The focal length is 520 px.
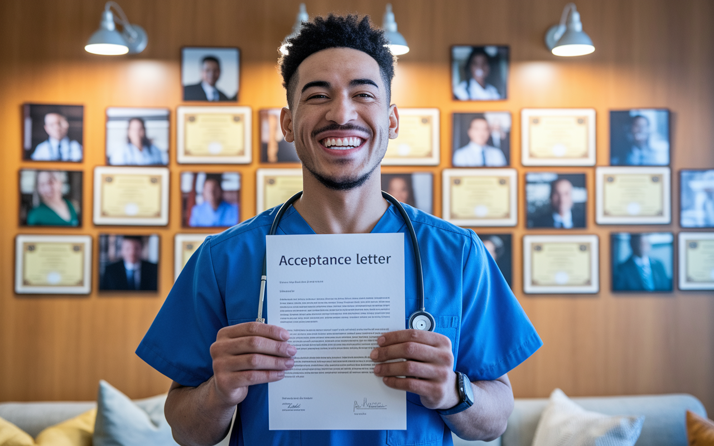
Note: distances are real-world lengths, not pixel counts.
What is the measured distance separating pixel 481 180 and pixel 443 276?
76.5 inches

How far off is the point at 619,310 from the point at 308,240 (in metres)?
2.60

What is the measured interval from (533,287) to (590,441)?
3.08 ft

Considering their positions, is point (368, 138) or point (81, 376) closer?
point (368, 138)

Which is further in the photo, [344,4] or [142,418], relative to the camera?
[344,4]

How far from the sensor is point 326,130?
1.09m

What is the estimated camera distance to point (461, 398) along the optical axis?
3.34 ft

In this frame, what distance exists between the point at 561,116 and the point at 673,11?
3.03 ft

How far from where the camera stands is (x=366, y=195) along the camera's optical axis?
117 centimetres

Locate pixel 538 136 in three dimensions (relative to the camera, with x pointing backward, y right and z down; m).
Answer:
(-3.01, 1.05, -0.50)

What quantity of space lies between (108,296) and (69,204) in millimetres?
573

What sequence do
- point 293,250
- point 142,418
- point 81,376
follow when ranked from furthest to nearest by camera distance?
point 81,376
point 142,418
point 293,250

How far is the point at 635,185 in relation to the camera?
3012mm

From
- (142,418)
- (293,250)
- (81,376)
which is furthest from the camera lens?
(81,376)

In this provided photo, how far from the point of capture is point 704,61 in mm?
3064

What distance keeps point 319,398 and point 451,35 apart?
2.56 meters

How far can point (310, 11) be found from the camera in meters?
3.02

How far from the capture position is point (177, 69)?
301 centimetres

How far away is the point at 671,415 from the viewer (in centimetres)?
266

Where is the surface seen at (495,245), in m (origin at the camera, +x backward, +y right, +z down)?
(-3.00, 0.80, 0.13)

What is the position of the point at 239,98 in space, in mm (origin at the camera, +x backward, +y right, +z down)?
(-3002, -678, -713)

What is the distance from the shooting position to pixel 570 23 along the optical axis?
2789mm
